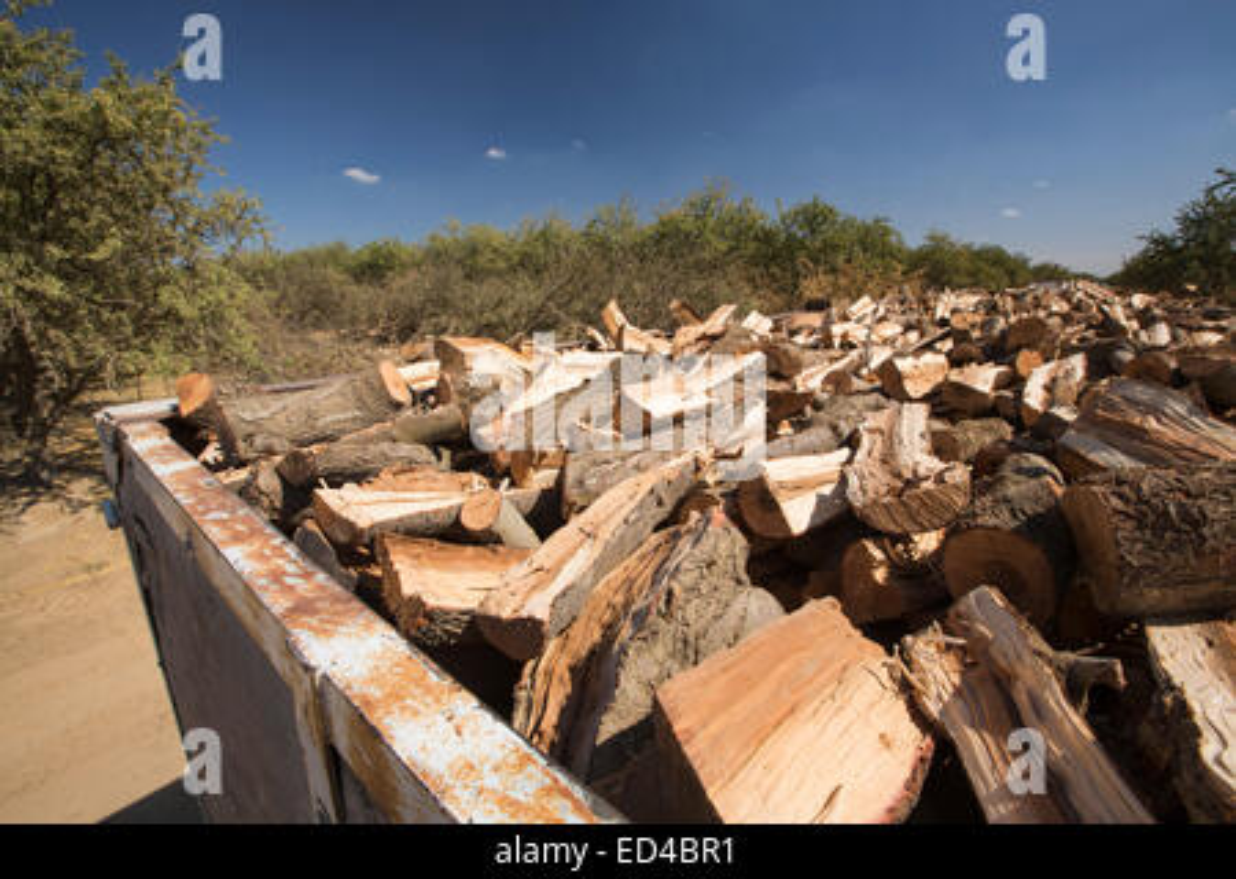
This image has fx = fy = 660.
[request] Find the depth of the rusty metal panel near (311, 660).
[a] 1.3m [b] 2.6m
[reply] [a] 1.3m
